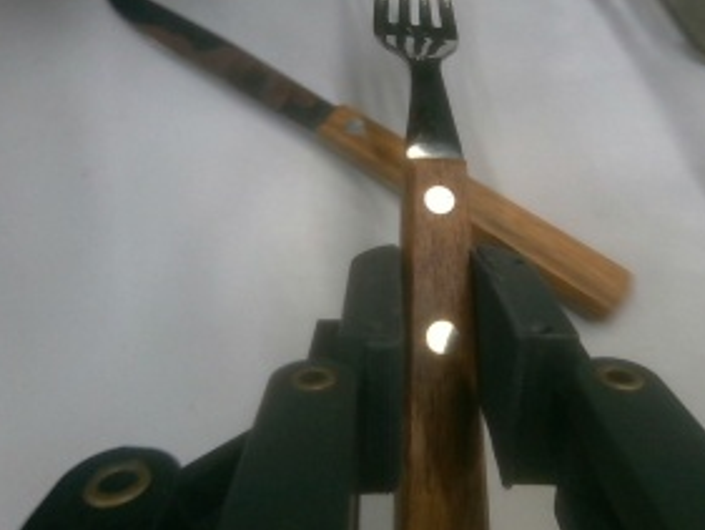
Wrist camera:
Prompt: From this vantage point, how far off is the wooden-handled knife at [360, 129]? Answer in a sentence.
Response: From the lens, the wooden-handled knife at [360, 129] is about 0.158 m away.

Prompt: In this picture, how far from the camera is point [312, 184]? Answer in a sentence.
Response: The distance from the camera to point [312, 184] is 0.161 m.

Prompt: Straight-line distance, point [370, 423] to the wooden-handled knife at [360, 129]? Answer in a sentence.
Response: Taking depth into account, point [370, 423] and the wooden-handled knife at [360, 129] are 0.105 m apart.

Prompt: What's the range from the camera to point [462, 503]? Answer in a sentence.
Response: Along the camera's viewing axis, point [462, 503] is 0.078 m out.

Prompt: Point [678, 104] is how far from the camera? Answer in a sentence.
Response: The distance between the lens and point [678, 104] is 0.179 m.

